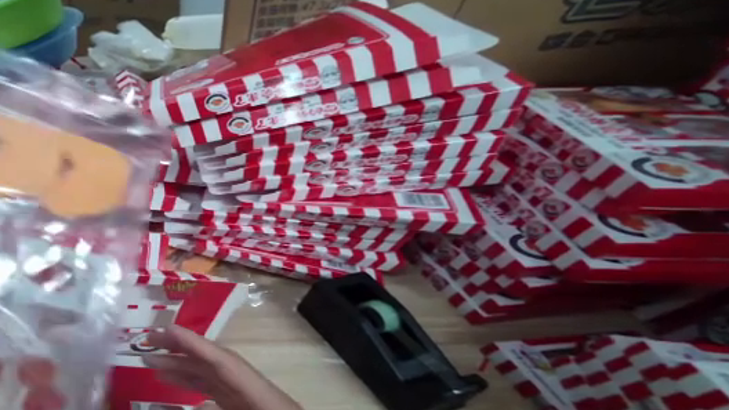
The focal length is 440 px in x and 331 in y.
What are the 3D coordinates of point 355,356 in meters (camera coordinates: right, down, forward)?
(-0.007, 0.186, 0.463)

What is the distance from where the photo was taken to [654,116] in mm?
533

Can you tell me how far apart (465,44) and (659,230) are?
0.23m

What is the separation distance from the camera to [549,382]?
1.678ft

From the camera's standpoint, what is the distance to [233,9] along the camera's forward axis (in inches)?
15.69

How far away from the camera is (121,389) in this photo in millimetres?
317

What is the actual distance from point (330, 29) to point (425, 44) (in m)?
0.08

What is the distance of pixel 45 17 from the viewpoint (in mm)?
629

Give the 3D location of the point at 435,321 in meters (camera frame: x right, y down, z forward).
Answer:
(0.062, 0.157, 0.552)

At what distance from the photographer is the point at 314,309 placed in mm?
486

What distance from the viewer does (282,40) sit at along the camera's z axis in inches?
16.09

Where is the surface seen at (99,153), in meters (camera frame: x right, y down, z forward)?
(-0.115, -0.035, 0.190)

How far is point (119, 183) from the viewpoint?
19.2 centimetres

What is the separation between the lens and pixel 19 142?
15.5 centimetres
